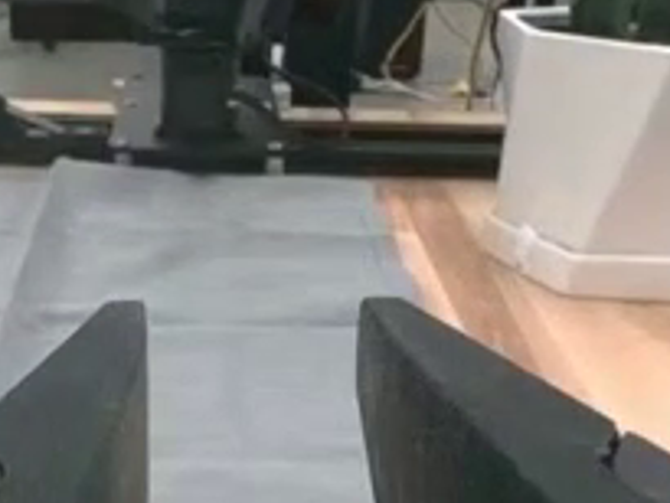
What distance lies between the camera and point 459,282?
2.007 feet

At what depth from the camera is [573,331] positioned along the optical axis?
1.869 feet

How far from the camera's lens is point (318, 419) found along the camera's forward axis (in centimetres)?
46.9

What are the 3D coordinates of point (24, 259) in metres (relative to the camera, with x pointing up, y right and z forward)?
(-0.005, -0.176, 0.585)

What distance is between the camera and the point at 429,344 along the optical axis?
9.6 cm

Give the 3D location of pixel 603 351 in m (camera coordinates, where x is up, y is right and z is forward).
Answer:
(-0.047, 0.128, 0.554)

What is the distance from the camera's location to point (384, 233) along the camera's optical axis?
0.668 meters

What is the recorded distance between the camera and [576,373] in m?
0.530

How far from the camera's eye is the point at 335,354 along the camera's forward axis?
0.522 meters

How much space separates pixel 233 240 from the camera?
0.642 meters

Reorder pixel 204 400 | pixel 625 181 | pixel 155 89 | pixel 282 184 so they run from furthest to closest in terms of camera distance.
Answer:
pixel 155 89, pixel 282 184, pixel 625 181, pixel 204 400

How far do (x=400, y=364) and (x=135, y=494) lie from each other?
2.5cm

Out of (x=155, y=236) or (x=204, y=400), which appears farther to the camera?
(x=155, y=236)

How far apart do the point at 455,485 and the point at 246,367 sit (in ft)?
1.392

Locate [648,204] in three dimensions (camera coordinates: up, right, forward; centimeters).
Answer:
(2.6, 15.7, 57.7)

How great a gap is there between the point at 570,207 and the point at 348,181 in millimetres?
203

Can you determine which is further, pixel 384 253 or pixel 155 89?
pixel 155 89

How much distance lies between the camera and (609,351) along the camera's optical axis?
55.5 centimetres

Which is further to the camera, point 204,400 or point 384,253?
point 384,253

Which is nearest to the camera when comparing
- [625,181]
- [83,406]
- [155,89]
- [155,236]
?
[83,406]

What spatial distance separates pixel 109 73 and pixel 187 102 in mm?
291

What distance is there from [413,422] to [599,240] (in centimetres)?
51.0

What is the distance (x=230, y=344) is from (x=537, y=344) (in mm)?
153
